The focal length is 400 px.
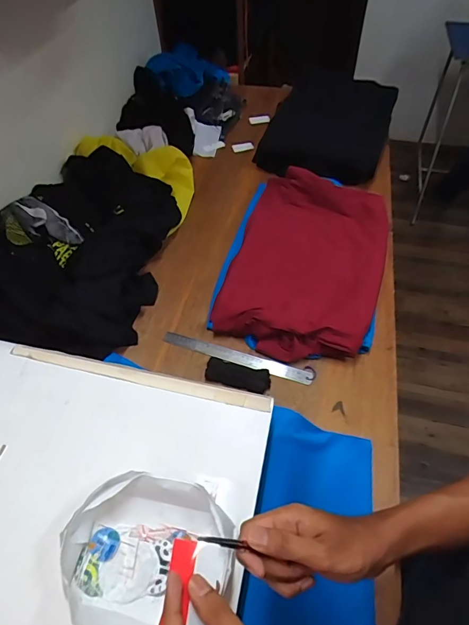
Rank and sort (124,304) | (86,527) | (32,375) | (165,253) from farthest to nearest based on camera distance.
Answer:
(165,253) > (124,304) > (32,375) > (86,527)

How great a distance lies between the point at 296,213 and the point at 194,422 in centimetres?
69.5

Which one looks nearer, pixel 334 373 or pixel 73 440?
pixel 73 440

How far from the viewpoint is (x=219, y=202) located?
117.2 cm

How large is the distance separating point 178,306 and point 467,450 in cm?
124.6

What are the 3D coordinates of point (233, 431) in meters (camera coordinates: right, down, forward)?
(-0.001, 0.171, 0.582)

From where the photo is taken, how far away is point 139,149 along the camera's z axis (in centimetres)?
124.8

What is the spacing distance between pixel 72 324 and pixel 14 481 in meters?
0.329

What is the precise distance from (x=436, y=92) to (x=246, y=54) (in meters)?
1.068

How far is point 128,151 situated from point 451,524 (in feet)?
3.620

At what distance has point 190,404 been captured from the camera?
0.606 meters

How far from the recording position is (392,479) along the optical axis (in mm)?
710

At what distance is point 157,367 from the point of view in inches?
33.26

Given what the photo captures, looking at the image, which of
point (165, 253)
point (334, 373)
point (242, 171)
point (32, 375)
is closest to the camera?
point (32, 375)

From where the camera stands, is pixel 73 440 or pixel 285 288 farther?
pixel 285 288

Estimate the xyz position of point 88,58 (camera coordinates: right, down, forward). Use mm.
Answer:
(-439, -763, 1214)

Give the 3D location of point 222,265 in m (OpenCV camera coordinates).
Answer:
(-0.030, -0.118, 1.014)

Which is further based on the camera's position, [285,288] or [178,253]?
[178,253]

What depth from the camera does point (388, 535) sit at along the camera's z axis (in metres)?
0.359

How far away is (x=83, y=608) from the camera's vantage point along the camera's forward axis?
1.490 feet

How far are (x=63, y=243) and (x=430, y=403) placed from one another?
1454 mm

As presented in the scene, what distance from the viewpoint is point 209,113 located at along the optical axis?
1.387 metres

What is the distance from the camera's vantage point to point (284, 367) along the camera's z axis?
0.830 meters
